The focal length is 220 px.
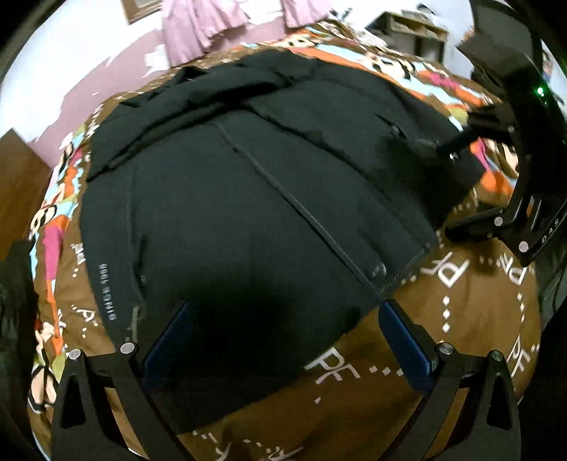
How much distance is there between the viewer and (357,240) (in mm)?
148

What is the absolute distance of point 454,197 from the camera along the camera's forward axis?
0.171 m

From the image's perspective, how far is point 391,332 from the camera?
0.282 feet

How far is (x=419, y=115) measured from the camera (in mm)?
229

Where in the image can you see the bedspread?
(461, 319)

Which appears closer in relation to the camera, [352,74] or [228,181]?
[228,181]

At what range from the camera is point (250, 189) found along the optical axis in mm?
170

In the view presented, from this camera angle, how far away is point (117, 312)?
0.404 ft

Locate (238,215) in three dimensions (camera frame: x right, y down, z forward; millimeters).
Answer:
(-34, -17, 159)

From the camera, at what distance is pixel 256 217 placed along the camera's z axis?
158 mm

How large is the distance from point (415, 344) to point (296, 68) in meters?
0.441

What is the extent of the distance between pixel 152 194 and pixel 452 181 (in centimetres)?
30.4

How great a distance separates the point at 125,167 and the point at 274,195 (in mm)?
199

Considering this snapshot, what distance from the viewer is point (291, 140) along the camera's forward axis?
7.66 inches

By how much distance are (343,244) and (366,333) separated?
0.069 m

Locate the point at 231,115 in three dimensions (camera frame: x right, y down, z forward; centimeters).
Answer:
(-7.1, -16.5, 25.1)

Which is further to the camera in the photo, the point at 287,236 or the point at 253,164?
the point at 253,164
